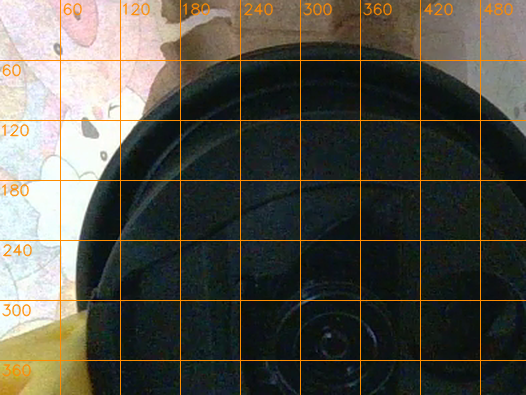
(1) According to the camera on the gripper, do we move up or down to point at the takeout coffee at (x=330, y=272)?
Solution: up
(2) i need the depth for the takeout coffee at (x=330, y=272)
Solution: 3.0in
